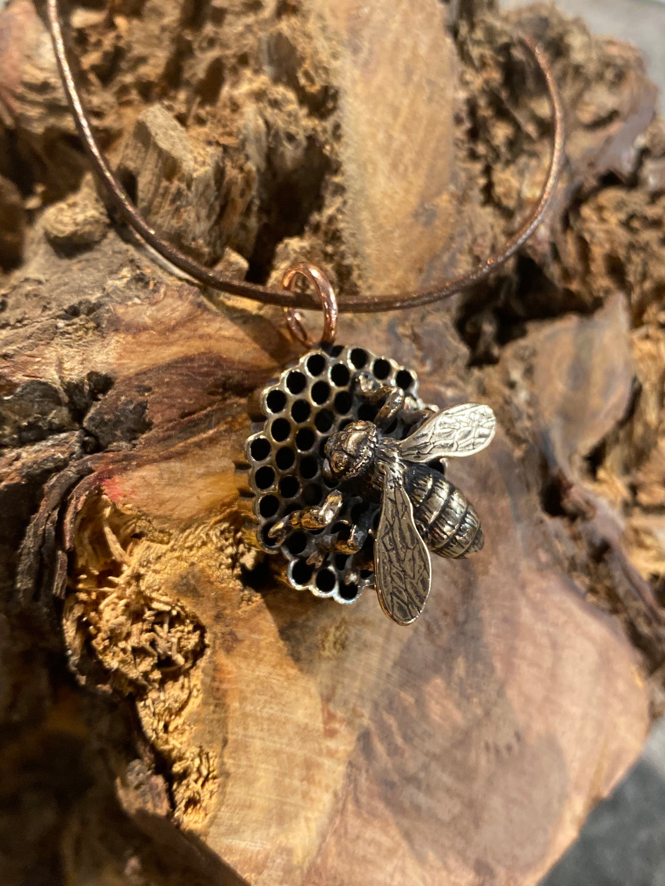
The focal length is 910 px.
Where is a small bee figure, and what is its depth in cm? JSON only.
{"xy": [401, 493], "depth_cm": 8.1}
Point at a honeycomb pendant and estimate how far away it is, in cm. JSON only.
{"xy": [302, 463], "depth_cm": 8.4}
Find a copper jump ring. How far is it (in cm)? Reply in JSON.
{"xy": [322, 295], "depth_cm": 8.4}
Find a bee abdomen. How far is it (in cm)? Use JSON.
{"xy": [443, 514], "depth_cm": 8.1}
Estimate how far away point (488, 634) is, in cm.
8.9
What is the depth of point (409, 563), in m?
0.08
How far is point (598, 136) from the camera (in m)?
0.11
